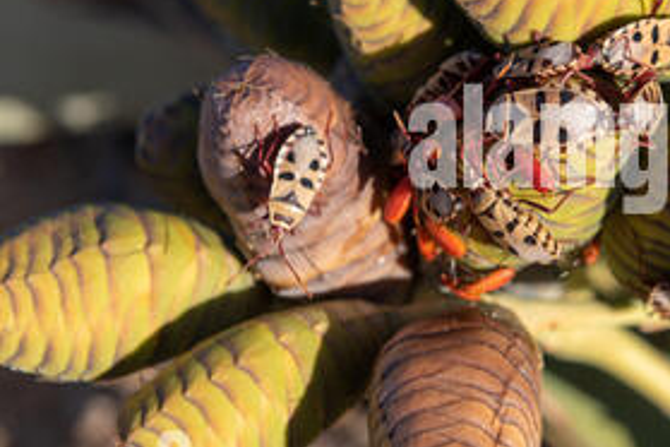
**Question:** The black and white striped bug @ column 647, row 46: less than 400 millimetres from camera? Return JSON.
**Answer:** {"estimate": true}

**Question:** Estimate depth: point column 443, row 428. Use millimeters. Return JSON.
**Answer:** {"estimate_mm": 275}

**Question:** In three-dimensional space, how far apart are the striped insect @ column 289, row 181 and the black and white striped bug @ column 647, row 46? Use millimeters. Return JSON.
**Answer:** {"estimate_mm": 59}

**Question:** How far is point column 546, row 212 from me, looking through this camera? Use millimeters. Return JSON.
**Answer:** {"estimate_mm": 286}

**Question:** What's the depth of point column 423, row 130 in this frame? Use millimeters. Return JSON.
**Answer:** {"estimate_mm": 290}

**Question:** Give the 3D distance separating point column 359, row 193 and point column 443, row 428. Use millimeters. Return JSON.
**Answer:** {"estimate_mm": 49}

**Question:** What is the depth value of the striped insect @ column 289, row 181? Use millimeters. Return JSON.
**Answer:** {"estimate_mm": 284}

